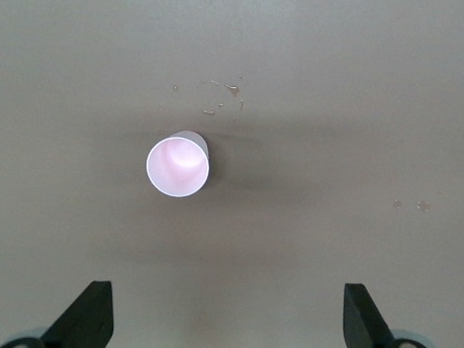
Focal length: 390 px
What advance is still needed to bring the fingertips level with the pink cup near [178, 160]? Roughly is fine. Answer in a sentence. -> The forward offset of the pink cup near [178, 160] from the gripper's fingertips along the gripper's pointing direction is 39cm.
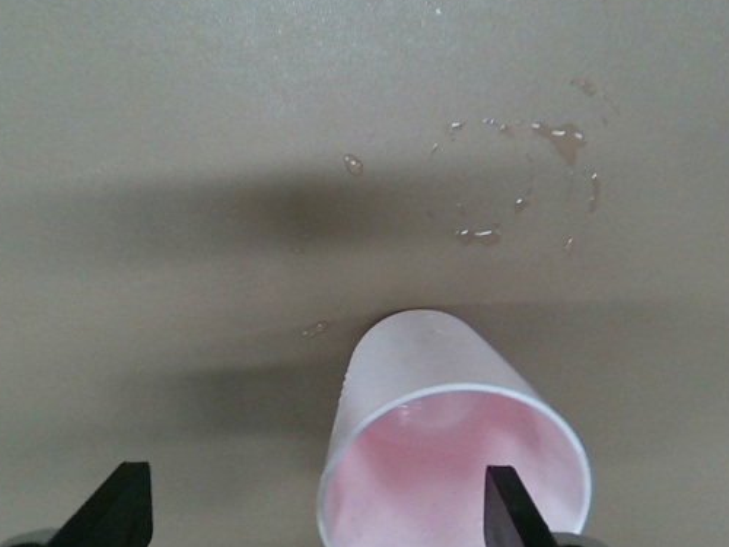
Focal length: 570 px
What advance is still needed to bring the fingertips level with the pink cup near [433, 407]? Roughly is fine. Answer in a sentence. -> The forward offset of the pink cup near [433, 407] from the gripper's fingertips along the gripper's pointing direction is 7cm.
